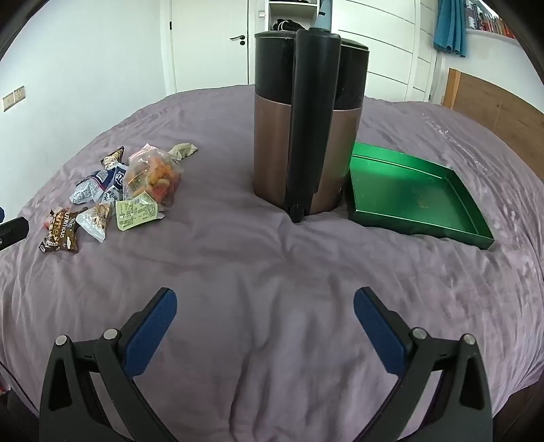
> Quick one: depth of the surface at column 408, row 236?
22.8 cm.
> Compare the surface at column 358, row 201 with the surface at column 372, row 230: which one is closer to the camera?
The surface at column 372, row 230.
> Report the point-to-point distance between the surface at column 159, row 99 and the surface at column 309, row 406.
242.9 cm.
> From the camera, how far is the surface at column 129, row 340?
5.9 cm.
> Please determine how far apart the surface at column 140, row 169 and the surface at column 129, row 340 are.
25.1 cm.
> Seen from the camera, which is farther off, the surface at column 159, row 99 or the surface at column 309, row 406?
The surface at column 159, row 99.
